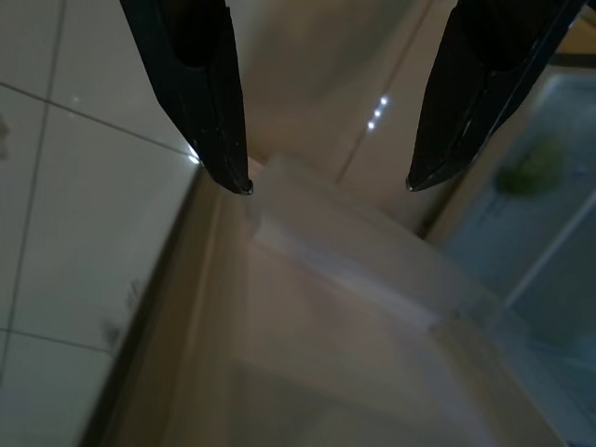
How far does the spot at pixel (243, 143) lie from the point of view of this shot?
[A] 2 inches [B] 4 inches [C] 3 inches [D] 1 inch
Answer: [B]
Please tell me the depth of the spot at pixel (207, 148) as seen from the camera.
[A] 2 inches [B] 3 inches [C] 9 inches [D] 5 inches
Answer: [B]
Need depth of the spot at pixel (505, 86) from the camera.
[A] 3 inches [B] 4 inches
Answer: [A]
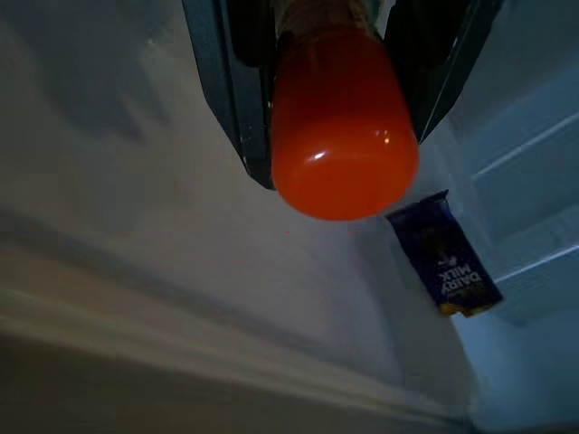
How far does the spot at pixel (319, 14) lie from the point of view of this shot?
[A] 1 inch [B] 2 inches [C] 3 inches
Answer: [C]
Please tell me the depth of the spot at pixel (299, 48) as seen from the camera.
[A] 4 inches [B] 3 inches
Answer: [B]
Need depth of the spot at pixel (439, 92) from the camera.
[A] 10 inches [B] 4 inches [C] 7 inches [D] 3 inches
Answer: [D]
